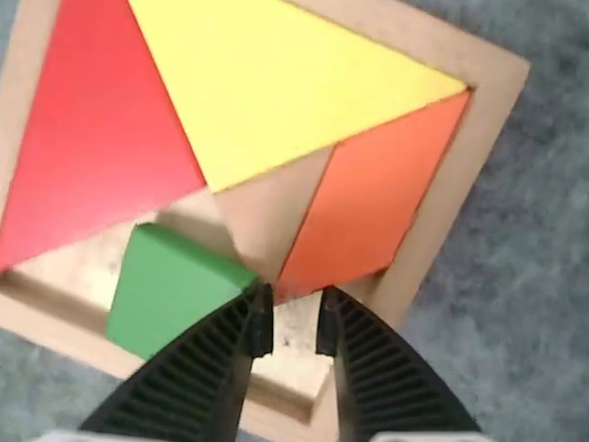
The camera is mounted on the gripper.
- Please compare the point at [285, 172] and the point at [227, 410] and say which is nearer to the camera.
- the point at [227, 410]
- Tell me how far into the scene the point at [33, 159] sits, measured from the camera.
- 12.4 cm
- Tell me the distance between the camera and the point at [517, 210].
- 12.5 cm
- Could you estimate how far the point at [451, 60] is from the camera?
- 11.0 cm
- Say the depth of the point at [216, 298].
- 12.3 cm
